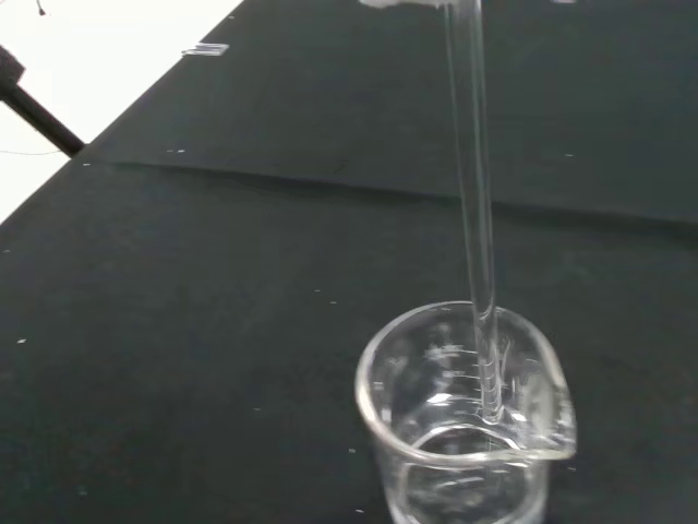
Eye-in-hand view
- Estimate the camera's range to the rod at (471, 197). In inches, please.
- roughly 18 inches
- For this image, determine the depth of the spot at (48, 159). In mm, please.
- roughly 1920 millimeters
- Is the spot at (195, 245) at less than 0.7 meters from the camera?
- yep
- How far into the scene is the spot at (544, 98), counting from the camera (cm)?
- roughly 51 centimeters
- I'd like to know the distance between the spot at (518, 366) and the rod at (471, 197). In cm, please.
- roughly 21 centimeters
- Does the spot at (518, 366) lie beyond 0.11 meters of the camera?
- yep
